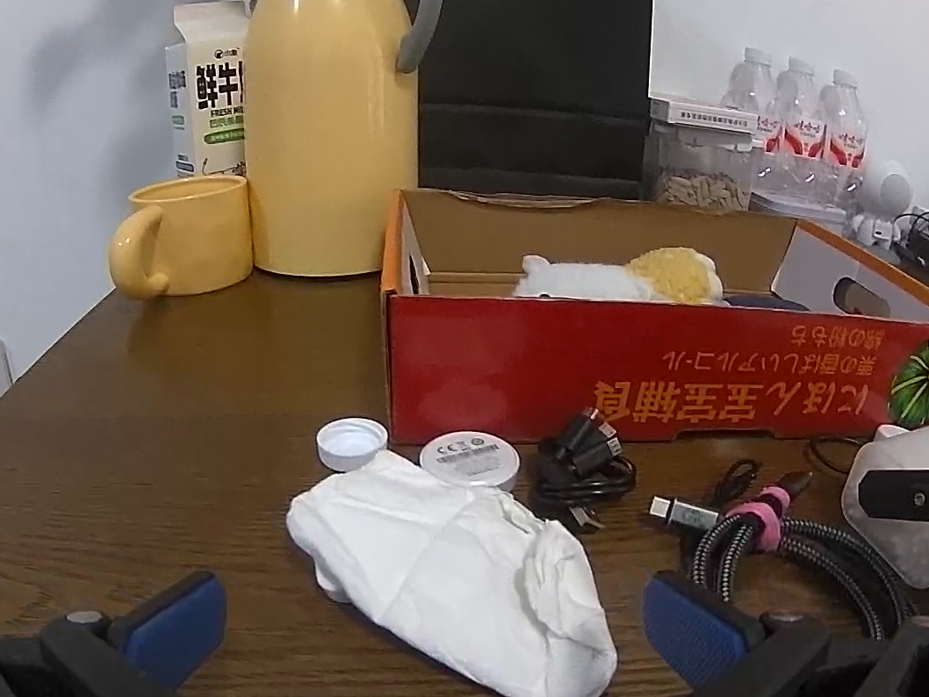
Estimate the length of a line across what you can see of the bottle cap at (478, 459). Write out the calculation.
Physical size ≈ 4.0 cm
Opposite edges: (421, 453), (520, 465)
Size in the image = √((520 - 421)² + (465 - 453)²) = 100 px
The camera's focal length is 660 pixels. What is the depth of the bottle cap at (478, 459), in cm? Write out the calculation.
Distance from the camera = focal length · physical size / size in the image = 660 · 4.0 / 100 = 26.4 cm
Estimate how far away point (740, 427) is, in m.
0.29
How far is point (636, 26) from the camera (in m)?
0.51
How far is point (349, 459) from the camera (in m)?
0.27
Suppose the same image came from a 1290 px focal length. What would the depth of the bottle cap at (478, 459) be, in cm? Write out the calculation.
Distance from the camera = focal length · physical size / size in the image = 1290 · 4.0 / 100 = 51.6 cm
